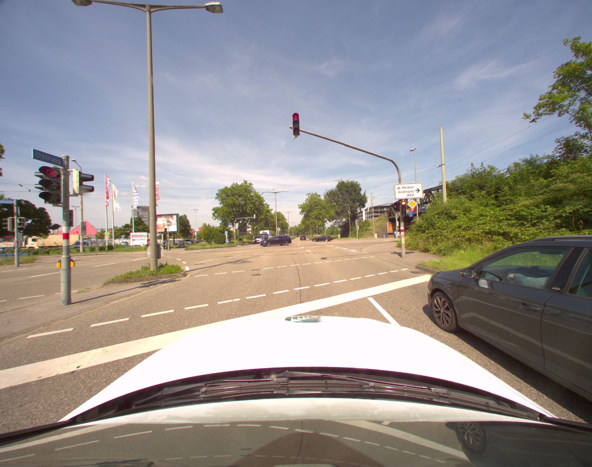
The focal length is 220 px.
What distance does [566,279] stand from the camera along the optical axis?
2.08 meters

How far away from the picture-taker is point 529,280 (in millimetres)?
2223

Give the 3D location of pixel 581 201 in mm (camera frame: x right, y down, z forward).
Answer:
(10596, -1126, 8350)

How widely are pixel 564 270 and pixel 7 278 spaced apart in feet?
58.4

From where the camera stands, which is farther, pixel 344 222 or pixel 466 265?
pixel 344 222

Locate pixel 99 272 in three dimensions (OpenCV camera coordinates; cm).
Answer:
(-965, 189, 1062)

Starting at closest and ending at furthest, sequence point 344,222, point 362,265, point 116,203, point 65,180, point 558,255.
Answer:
point 558,255, point 65,180, point 362,265, point 116,203, point 344,222

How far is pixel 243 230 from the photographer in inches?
2074

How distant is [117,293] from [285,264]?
662cm

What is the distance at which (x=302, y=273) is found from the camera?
8.45 m

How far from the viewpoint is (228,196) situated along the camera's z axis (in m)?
47.4

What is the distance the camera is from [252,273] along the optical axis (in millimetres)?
8744

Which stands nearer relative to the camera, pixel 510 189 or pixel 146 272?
pixel 146 272

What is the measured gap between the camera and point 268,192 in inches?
1739

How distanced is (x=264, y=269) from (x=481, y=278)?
26.0 ft

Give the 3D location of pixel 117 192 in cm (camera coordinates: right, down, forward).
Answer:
(-3306, -710, 3998)

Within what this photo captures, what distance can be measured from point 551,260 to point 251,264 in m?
10.7

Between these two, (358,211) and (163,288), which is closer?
(163,288)

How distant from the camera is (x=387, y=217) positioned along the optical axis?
195 ft

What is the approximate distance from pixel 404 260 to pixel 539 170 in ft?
41.4

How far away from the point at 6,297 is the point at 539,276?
1166cm

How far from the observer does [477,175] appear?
19.7 m

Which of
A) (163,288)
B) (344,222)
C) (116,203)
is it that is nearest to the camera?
(163,288)
